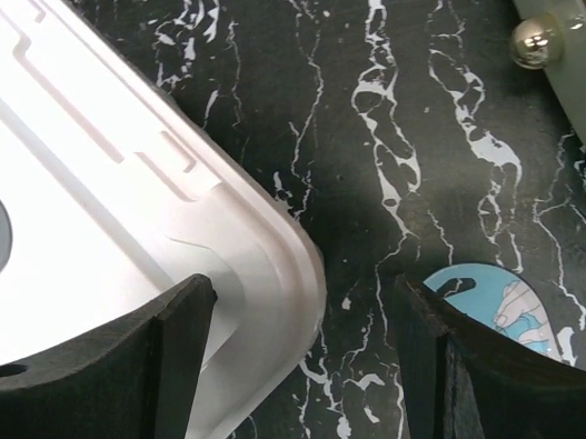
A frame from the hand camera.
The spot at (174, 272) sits six inches from the camera.
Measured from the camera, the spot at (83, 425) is three inches away.
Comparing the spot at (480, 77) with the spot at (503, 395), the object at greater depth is the spot at (480, 77).
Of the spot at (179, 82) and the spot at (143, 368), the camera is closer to the spot at (143, 368).
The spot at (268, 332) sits six inches from the camera.
